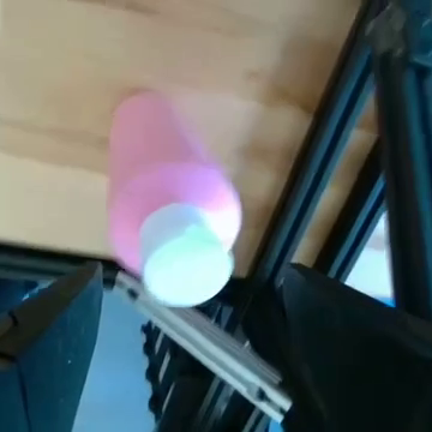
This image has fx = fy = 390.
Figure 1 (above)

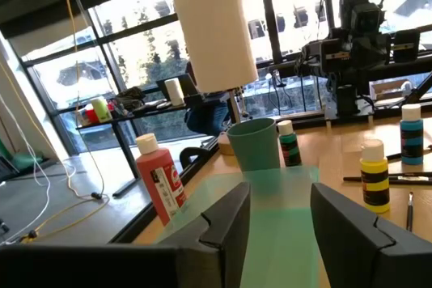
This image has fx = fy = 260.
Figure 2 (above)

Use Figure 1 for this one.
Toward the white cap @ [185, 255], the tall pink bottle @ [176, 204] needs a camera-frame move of 0.2 cm to the right, 1.6 cm down and 1.3 cm back.
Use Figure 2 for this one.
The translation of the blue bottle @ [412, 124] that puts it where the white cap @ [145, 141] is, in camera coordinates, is 40.9 cm to the left, 2.9 cm down and 5.7 cm back.
